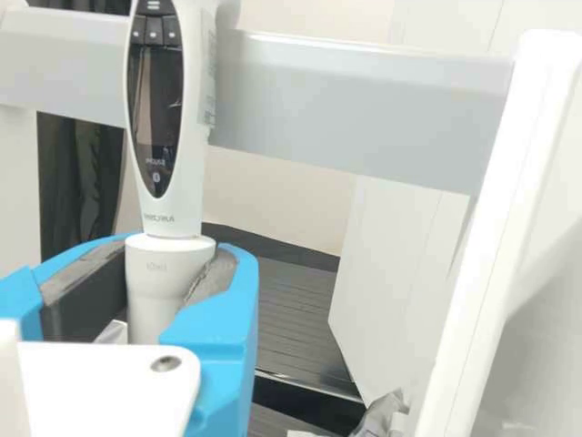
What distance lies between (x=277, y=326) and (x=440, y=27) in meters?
0.41

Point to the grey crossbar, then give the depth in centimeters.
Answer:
(364,109), 15.2 centimeters

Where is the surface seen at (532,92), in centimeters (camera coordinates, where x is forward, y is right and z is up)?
(13.6, 8.0, 4.3)

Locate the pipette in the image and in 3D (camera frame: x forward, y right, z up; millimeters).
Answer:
(173, 123), at (108, -33, 26)

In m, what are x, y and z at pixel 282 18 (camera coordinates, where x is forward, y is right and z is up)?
(0.893, -0.028, 0.447)

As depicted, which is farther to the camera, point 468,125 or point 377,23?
point 377,23

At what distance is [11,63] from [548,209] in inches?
11.16

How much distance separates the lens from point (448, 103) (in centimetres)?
14.3

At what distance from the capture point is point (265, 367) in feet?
1.62

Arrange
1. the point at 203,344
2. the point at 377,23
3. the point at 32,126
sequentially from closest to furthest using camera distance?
the point at 203,344, the point at 32,126, the point at 377,23

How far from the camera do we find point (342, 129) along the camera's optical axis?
157 mm

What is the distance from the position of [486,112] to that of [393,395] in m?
0.26

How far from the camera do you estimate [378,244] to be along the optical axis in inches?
15.85

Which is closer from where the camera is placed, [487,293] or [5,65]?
[487,293]

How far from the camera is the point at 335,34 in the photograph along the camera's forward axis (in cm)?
86.3

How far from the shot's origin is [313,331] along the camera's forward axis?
55.8 cm

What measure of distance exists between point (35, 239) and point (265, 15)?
80.1 cm

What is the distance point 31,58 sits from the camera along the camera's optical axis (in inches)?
7.62

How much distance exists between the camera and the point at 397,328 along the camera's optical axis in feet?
1.16
